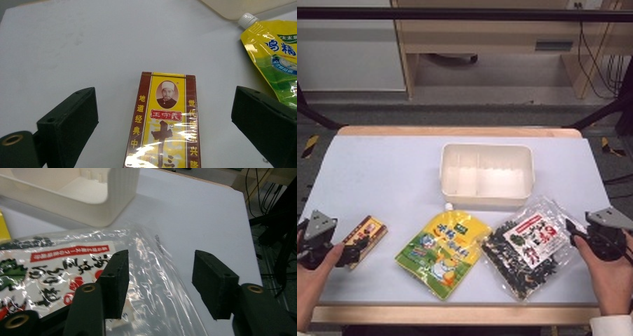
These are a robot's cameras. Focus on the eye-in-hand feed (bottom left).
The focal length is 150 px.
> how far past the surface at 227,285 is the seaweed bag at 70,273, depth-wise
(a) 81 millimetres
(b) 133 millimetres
a
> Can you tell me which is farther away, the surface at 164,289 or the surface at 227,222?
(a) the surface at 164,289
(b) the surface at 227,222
b
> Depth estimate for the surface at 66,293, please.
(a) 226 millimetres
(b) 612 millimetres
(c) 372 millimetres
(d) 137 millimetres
d
